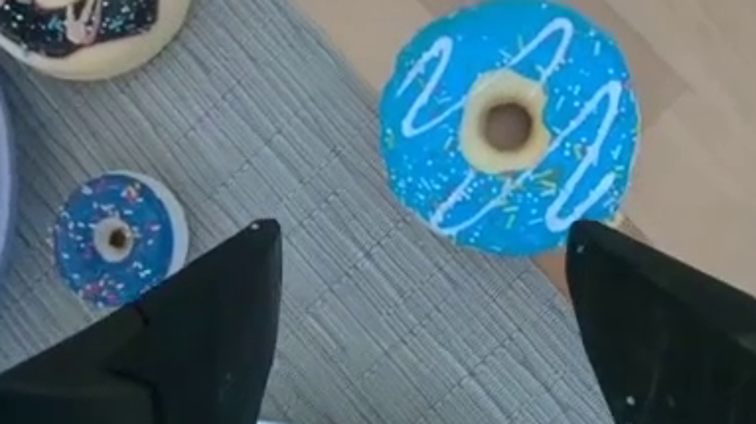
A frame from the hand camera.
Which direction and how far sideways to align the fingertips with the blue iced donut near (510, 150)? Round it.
Right by 0.03 m.

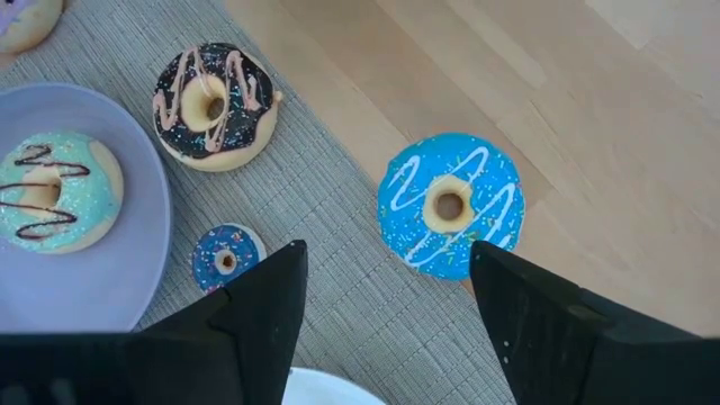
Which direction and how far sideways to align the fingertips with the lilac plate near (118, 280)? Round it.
Left by 0.18 m.

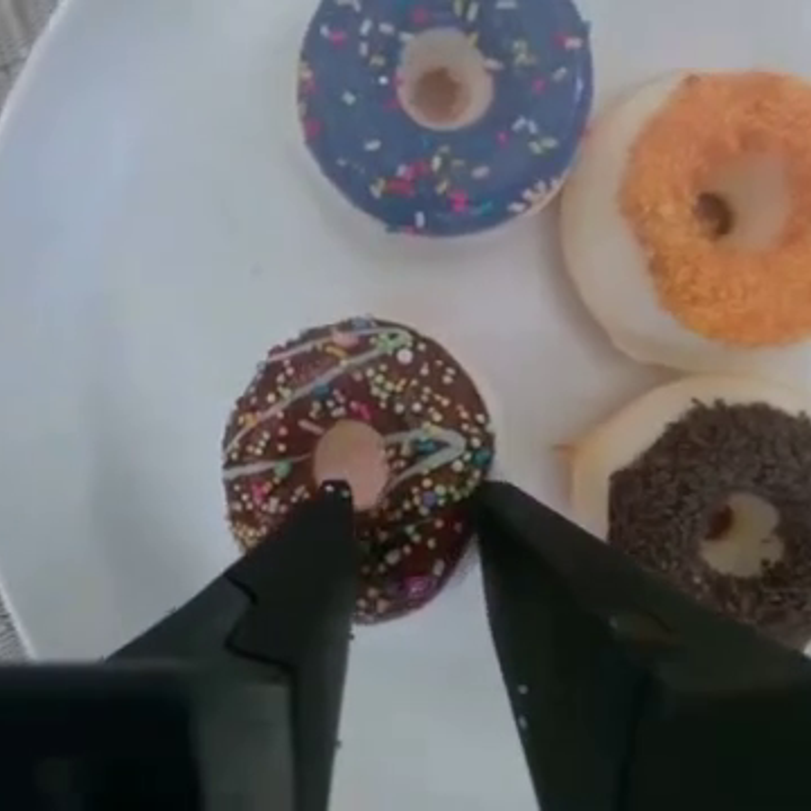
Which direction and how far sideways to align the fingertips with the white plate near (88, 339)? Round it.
Left by 0.06 m.

